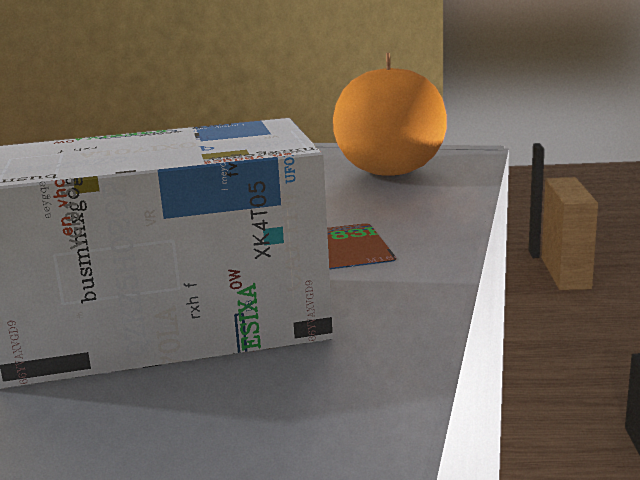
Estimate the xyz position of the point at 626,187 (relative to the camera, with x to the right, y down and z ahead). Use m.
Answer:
(1.701, -0.291, 4.574)

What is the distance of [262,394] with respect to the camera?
28.2 centimetres

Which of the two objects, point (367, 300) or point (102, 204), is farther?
point (367, 300)

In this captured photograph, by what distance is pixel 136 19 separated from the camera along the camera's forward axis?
12.002ft

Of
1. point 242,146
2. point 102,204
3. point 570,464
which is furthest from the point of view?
point 570,464

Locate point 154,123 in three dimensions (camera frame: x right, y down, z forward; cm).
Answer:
(-77.2, -54.4, 384.5)

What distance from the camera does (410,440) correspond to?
25.2cm

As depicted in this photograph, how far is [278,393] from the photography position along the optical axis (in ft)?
0.92

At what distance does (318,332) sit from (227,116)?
155.89 inches

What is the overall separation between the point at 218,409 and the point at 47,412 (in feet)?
0.19

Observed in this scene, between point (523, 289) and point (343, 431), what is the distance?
127.54 inches

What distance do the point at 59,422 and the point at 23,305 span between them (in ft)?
0.14

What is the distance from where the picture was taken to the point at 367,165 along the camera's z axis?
19.76 inches

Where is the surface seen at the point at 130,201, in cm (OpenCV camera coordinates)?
(-6.4, -1.3, 28.0)

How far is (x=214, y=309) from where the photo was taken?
30.1 centimetres

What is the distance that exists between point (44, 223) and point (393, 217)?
214mm

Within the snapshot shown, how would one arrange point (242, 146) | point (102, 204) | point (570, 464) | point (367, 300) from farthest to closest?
point (570, 464) > point (367, 300) > point (242, 146) > point (102, 204)

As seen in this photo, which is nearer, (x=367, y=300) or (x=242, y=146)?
(x=242, y=146)

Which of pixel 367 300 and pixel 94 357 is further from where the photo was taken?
pixel 367 300

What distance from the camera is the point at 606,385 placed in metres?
2.67

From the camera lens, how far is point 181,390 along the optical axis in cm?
28.7

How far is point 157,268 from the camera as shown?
11.44 inches

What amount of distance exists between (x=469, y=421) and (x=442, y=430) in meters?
0.09
